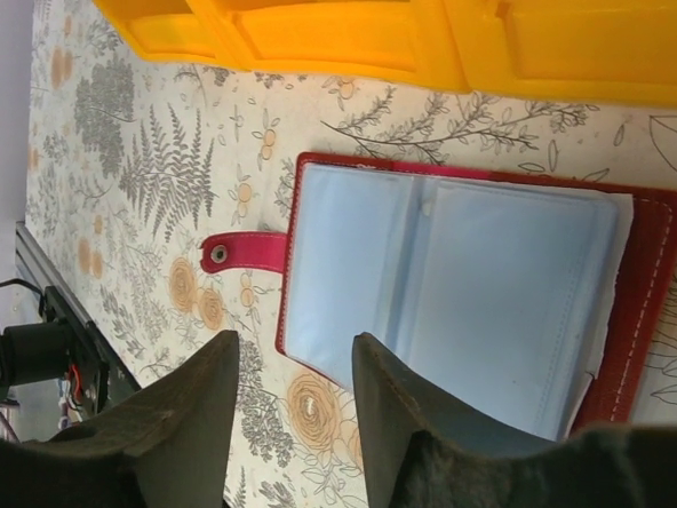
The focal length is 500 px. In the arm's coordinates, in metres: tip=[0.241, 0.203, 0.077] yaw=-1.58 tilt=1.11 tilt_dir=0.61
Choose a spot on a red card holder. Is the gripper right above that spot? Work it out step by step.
Red card holder: pixel (233, 251)
Going straight down, the gripper lands at: (419, 321)
Offset right in the picture ≈ -0.114 m
Offset up in the picture ≈ 0.027 m
Picture right, in the arm's axes = (cos(yaw), sin(yaw)) = (cos(-1.58), sin(-1.58)) = (-0.009, -1.000)
Picture up, in the arm's axes = (-sin(yaw), cos(yaw)) = (1.000, -0.009)
Move = offset right × picture right + offset up × picture up = -0.114 × (-0.009, -1.000) + 0.027 × (1.000, -0.009) = (0.028, 0.114) m
Target = tip + move = (0.241, 0.203) + (0.028, 0.114) = (0.269, 0.317) m
Distance to move = √(0.028² + 0.114²) = 0.117 m
Lined up (within 0.02 m)? 0.117 ≥ 0.02, so no
